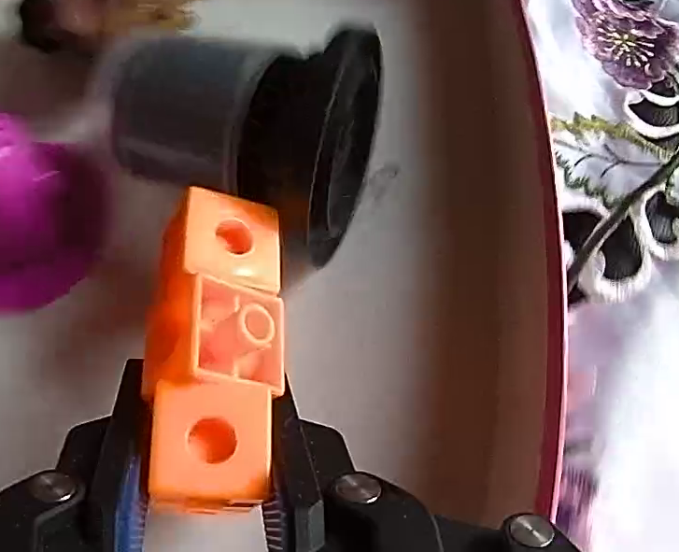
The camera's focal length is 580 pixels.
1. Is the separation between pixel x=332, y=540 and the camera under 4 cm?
no
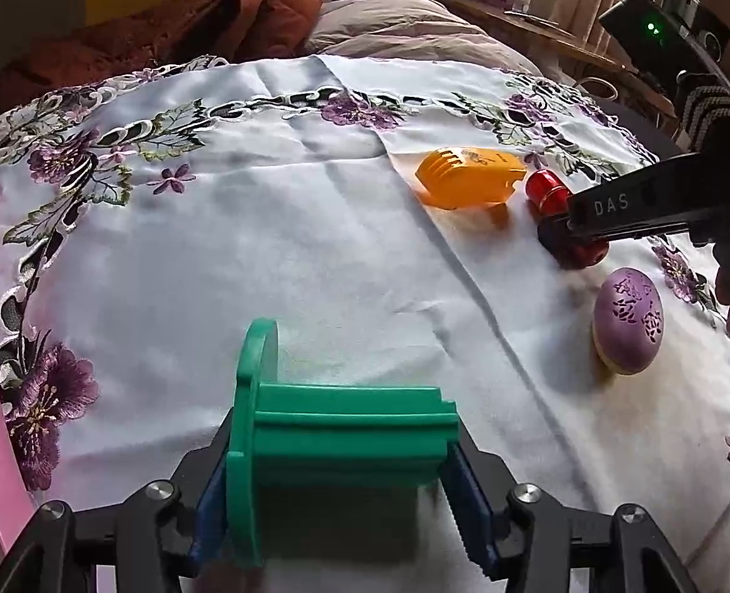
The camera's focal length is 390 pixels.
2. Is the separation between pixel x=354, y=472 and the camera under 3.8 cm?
no
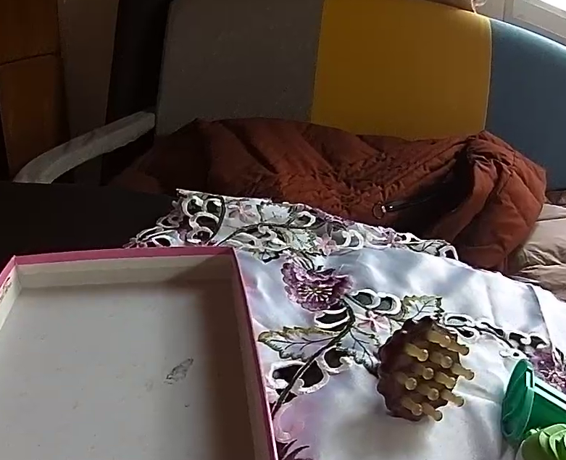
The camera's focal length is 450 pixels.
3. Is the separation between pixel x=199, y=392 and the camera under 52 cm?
yes
